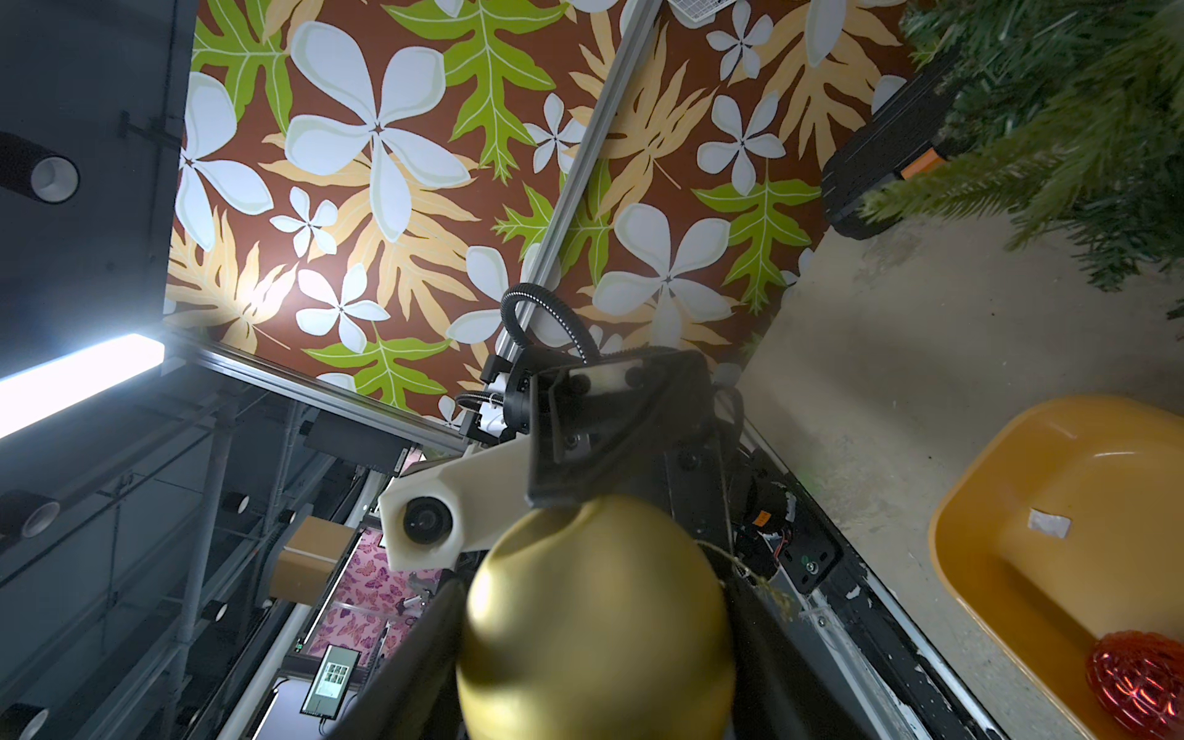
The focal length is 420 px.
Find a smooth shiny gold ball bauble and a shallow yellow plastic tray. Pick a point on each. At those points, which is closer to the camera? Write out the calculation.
Smooth shiny gold ball bauble: at (598, 638), depth ≈ 7.5 cm
Shallow yellow plastic tray: at (1054, 589), depth ≈ 30.3 cm
Comparison: 7.5 < 30.3
Closer: smooth shiny gold ball bauble
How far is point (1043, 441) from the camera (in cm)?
30.7
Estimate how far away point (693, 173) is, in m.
0.682
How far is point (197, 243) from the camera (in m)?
0.636
